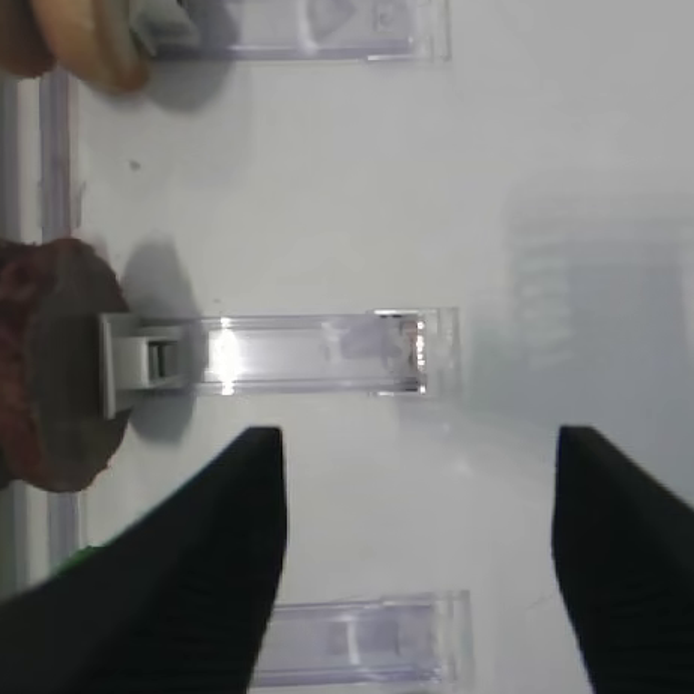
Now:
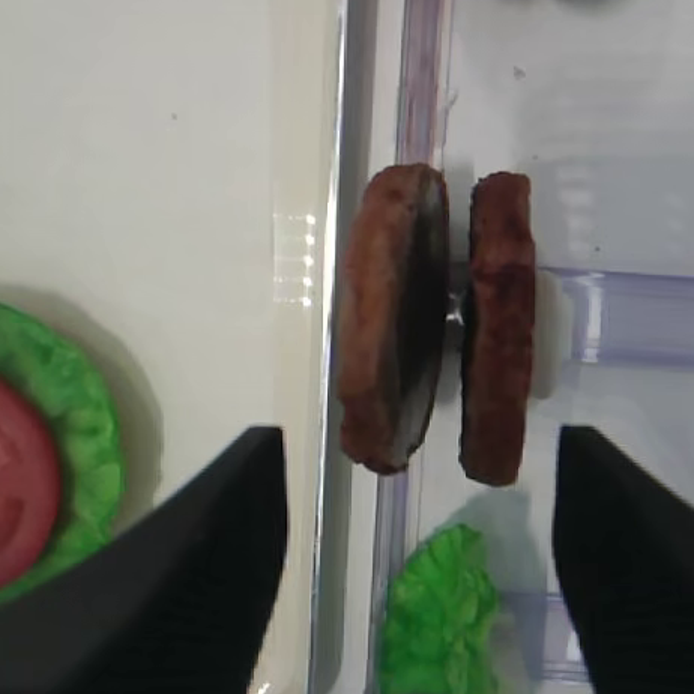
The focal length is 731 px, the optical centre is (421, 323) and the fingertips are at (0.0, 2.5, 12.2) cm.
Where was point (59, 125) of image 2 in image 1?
out of view
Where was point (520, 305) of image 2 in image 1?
[8, 330]
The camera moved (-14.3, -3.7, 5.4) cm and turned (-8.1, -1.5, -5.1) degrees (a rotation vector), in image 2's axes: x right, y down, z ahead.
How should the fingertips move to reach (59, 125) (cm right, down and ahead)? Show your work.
Same point in image 1: out of view, so can't triangulate
Estimated depth ≈ 26.4 cm
Right of the camera ≈ -12.9 cm
Down from the camera ≈ -7.1 cm
From the fingertips = (right, down, depth) - fingertips = (-12.9, -7.1, 26.4) - (0.0, 2.5, 12.2) = (-12.9, -9.6, 14.2) cm
Is that point where the fingertips would close? no
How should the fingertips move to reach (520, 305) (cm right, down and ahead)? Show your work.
Same point in image 1: (8, 330)
Lens distortion: small
Corrected for the turn = (8, 330) rotated by (8.1, 1.5, 5.1) degrees = (34, 191)
Parallax in x = 34 - 520 = -486 px
Pixels from centre = 34 - 421 = -387 px
Depth = (focal length · move right - pixels from centre · move ahead) / parallax = (731 · (-14.3) - (-387) · 5.4) / (-486) = (-10453.3 - (-2089.8)) / (-486) = -8363.5 / (-486) = 17.2 cm
Right of the camera = (x - centre x) · depth / focal length = (520 - 421) · 17.2 / 731 = 2.3 cm
Down from the camera = (y - centre y) · depth / focal length = (305 - 323) · 17.2 / 731 = -0.4 cm
From the fingertips = (right, down, depth) - fingertips = (2.3, -0.4, 17.2) - (0.0, 2.5, 12.2) = (2.3, -2.9, 5.0) cm
Is that point where the fingertips would close? no
